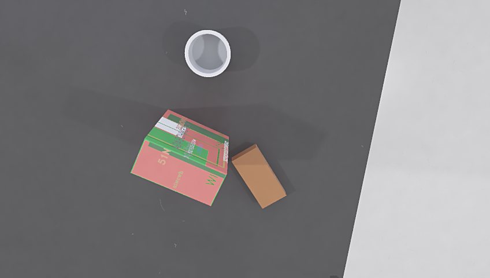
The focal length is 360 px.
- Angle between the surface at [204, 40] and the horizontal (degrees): 0
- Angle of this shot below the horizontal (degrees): 73
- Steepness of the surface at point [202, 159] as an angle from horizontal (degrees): 90
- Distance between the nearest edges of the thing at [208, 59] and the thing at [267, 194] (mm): 89
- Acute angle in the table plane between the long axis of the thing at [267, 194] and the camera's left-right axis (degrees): 59
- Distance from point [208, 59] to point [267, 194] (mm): 160
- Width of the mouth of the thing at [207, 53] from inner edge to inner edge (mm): 37
